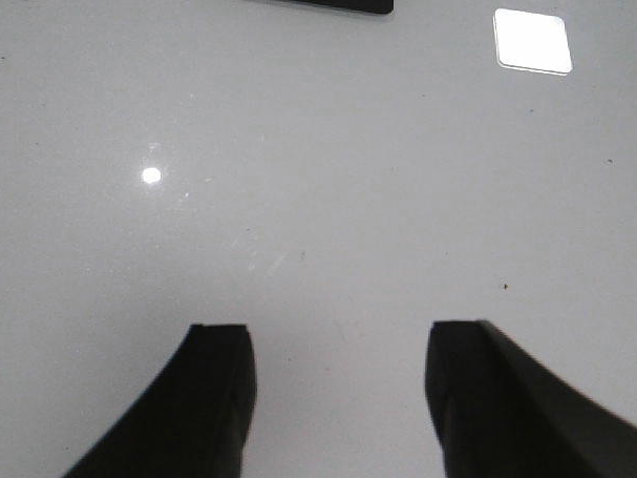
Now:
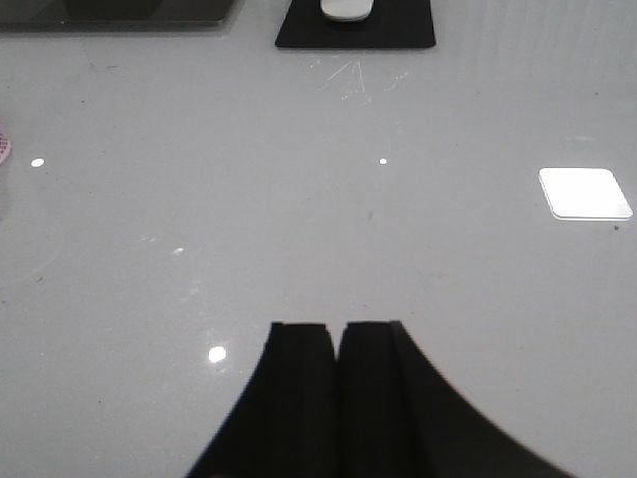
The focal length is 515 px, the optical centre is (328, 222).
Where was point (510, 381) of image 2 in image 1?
[393, 439]
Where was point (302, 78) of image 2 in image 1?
[248, 48]
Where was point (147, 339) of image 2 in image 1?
[100, 389]
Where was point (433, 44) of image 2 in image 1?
[391, 9]
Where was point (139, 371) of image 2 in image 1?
[95, 421]
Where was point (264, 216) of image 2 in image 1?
[205, 250]
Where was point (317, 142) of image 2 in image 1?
[259, 151]
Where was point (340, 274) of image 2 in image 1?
[271, 324]
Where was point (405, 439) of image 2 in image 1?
on the gripper
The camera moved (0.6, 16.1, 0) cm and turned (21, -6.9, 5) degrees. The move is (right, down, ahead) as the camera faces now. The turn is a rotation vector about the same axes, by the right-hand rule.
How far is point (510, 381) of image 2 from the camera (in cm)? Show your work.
Same point in image 1: (393, 439)
Lens distortion: small
With the camera's turn undone = (393, 439) rotated by (-21, 6.9, -5) degrees = (521, 716)
Disparity in y = 716 − 381 = 335 px
Pixels from centre = 716 − 222 = 494 px
Depth = (focal length × move down − pixels from centre × move ahead) / disparity = (515 × 16.1 − 494 × 0) / 335 = (8291.5 − 0) / 335 = 8291.5 / 335 = 24.8 cm
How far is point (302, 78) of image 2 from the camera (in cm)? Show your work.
Same point in image 1: (248, 48)
Lens distortion: small
With the camera's turn undone = (248, 48) rotated by (-21, 6.9, -5) degrees = (308, 248)
Disparity in y = 248 − 78 = 170 px
Pixels from centre = 248 − 222 = 26 px
Depth = (focal length × move down − pixels from centre × move ahead) / disparity = (515 × 16.1 − 26 × 0) / 170 = (8291.5 − 0) / 170 = 8291.5 / 170 = 48.8 cm
